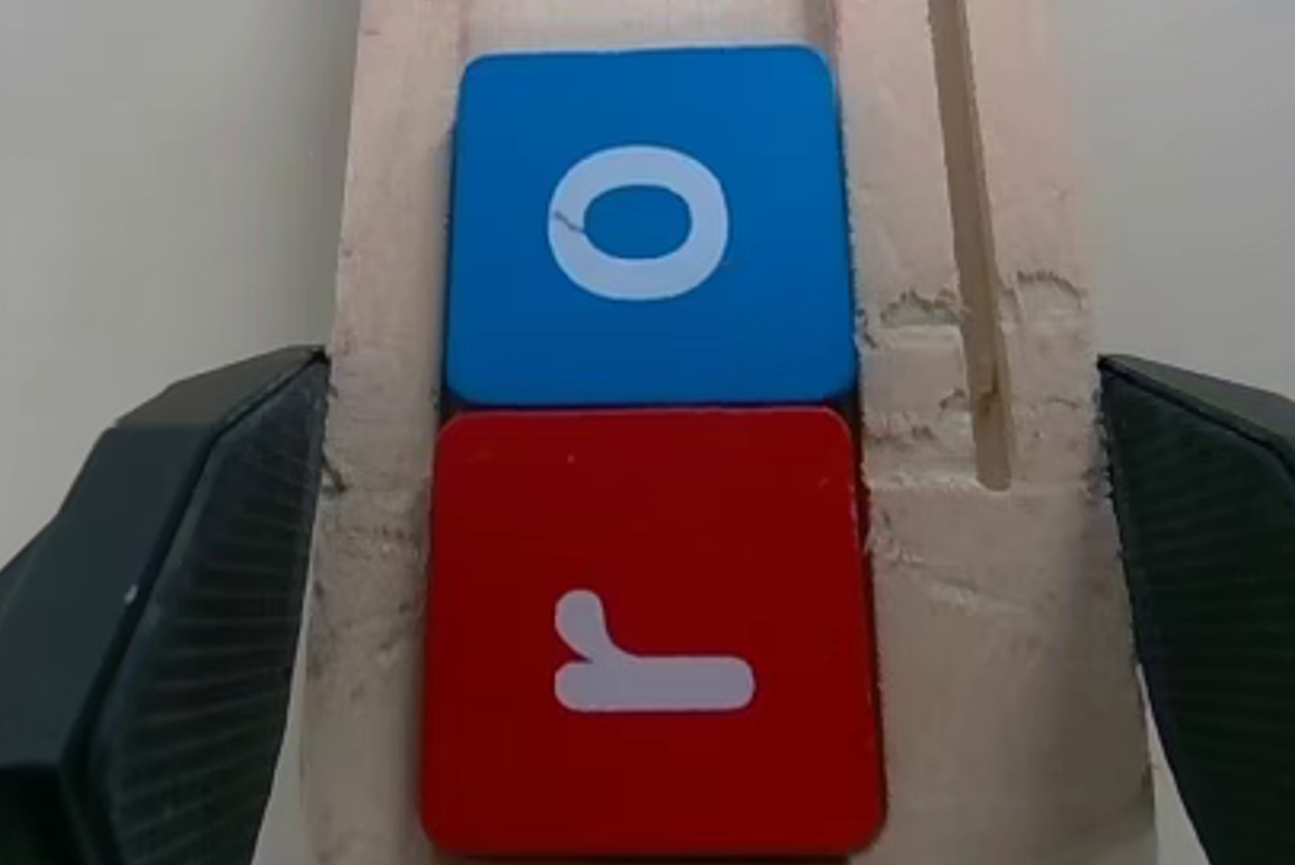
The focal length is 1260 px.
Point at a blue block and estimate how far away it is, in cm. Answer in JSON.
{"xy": [642, 199], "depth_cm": 10.3}
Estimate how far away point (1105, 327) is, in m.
0.126
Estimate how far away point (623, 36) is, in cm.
11.4
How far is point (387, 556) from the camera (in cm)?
9.8
